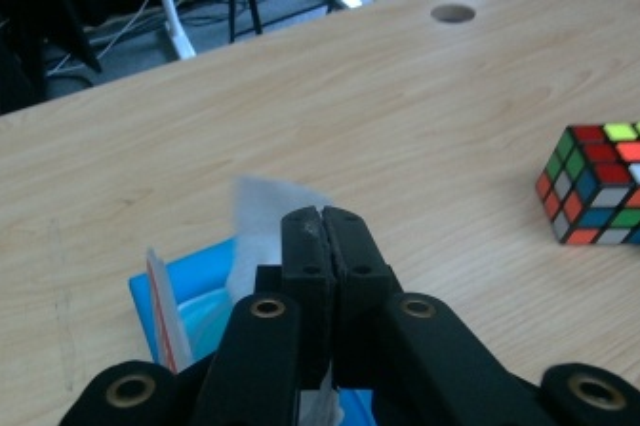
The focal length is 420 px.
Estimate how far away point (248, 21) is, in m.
1.73
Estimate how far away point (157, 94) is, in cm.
44.2
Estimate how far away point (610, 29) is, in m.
0.42
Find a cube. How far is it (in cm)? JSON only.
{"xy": [608, 185], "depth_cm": 23.0}
